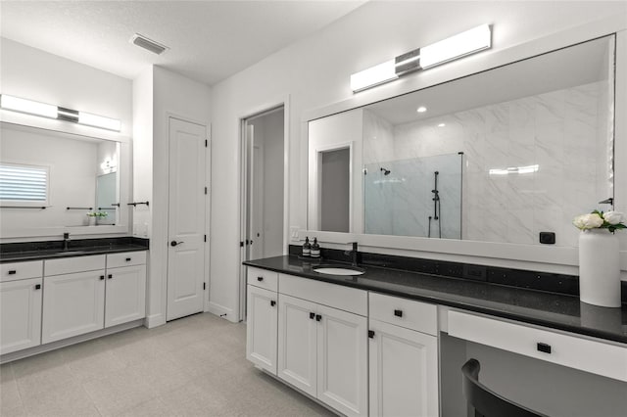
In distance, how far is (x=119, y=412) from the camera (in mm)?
1815

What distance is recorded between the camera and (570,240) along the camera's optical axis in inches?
54.7

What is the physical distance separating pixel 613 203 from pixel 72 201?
14.2 ft

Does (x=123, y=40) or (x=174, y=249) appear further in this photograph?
(x=174, y=249)

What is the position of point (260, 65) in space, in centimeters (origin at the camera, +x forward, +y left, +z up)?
(313, 57, 154)

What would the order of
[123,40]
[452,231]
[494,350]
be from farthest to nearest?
[123,40]
[452,231]
[494,350]

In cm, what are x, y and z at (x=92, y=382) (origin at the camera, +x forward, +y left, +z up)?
(214, 163, -128)

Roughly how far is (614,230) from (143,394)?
2793 millimetres

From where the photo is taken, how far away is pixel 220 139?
3600mm

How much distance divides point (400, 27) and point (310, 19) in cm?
82

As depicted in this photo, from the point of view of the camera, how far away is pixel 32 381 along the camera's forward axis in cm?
216

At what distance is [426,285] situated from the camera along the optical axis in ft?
5.10

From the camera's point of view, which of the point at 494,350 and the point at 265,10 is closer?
the point at 494,350

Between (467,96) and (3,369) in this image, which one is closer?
(467,96)

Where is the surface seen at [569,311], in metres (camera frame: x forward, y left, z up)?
(1.14, -1.00, -0.41)

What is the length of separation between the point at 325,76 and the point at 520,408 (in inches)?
96.3

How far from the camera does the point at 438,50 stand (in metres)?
1.79

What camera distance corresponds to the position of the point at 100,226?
129 inches

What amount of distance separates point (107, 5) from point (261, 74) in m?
1.35

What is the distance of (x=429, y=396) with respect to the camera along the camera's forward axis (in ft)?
4.37

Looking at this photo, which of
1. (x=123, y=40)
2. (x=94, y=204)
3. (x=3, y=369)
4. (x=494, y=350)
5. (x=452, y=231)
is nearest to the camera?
(x=494, y=350)

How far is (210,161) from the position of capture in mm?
3717

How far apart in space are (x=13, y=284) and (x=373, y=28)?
3531 millimetres
